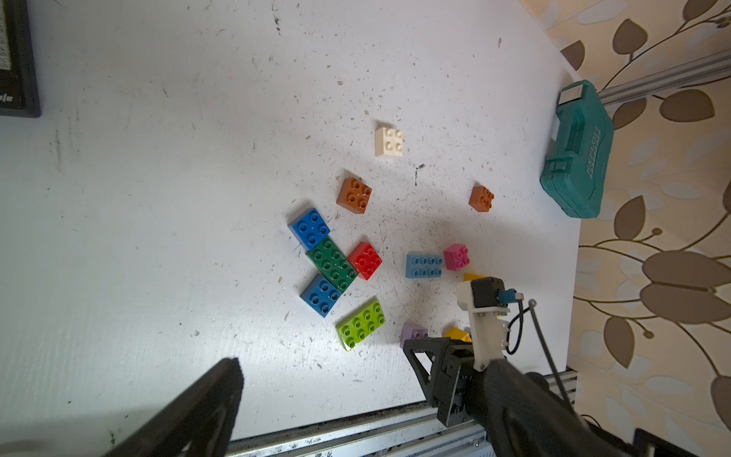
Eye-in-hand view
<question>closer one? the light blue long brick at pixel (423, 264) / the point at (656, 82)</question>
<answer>the light blue long brick at pixel (423, 264)</answer>
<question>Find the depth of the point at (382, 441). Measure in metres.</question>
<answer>0.349m</answer>
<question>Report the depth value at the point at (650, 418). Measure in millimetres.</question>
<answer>577mm</answer>
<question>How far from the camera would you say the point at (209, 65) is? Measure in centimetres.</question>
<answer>23.7cm</answer>
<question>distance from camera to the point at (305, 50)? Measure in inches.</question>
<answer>11.1in</answer>
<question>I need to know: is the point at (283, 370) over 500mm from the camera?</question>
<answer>nope</answer>
